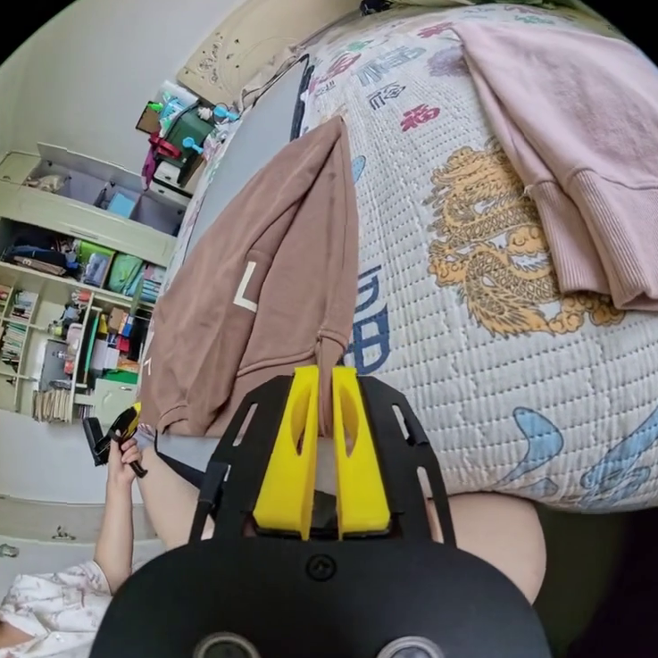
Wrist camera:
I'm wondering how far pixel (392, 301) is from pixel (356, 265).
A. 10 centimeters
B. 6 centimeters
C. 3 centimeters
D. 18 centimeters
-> B.
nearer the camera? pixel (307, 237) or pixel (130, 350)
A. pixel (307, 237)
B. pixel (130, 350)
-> A.
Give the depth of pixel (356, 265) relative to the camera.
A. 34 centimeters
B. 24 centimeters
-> B.
